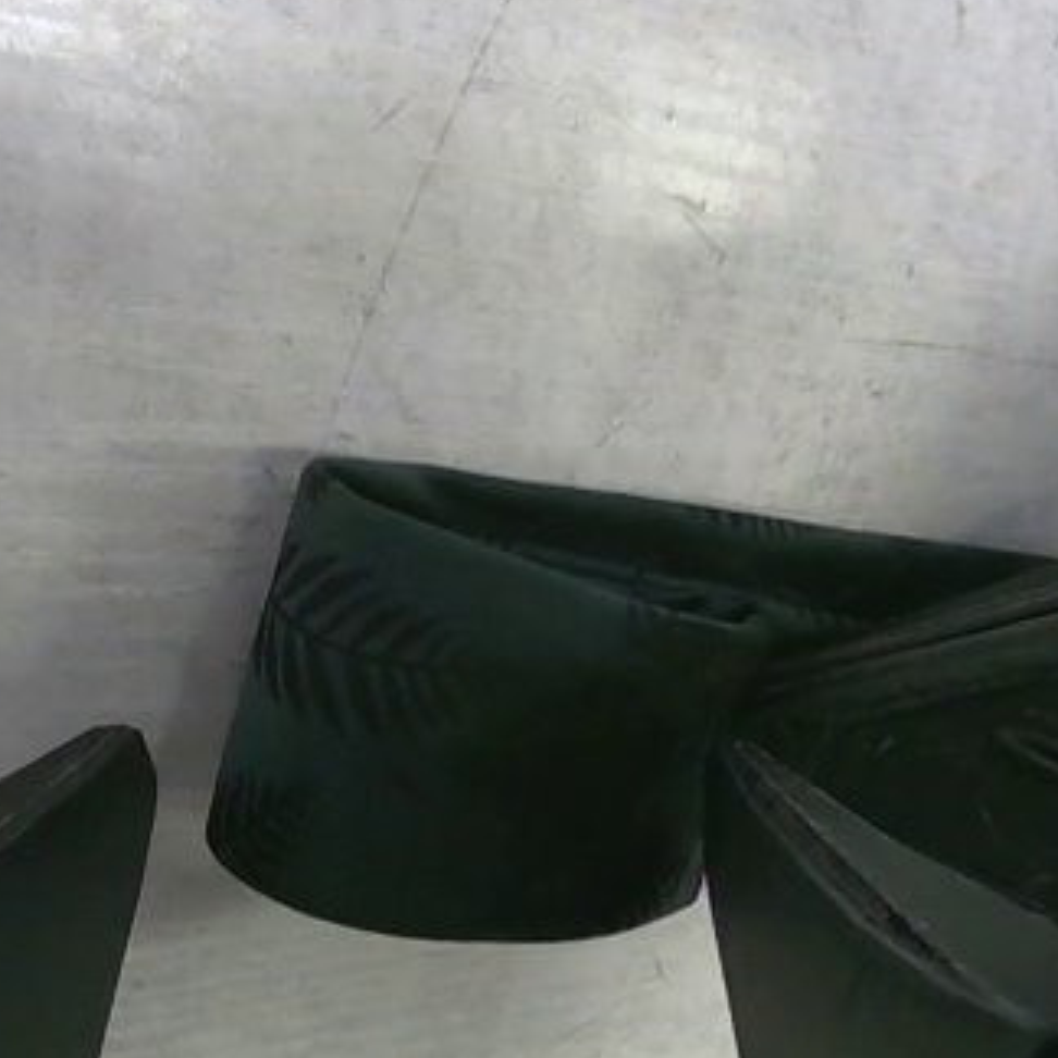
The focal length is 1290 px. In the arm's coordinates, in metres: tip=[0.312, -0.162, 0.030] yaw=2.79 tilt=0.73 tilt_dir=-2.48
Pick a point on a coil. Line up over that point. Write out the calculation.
Coil: at (455, 752)
Going straight down, the gripper lands at: (420, 766)
Error right in the picture ≈ 0.000 m
Error up in the picture ≈ 0.006 m
Picture right, in the arm's axes = (cos(yaw), sin(yaw)) = (cos(2.79), sin(2.79)) = (-0.939, 0.344)
Picture up, in the arm's axes = (-sin(yaw), cos(yaw)) = (-0.344, -0.939)
Move = error right · picture right + error up · picture up = 0.000 · (-0.939, 0.344) + 0.006 · (-0.344, -0.939) = (-0.002, -0.006) m
Target = tip + move = (0.312, -0.162) + (-0.002, -0.006) = (0.310, -0.168) m
Distance to move = √((-0.002)² + (-0.006)²) = 0.006 m
Lined up before the move (within 0.02 m)? 0.006 < 0.02, so yes
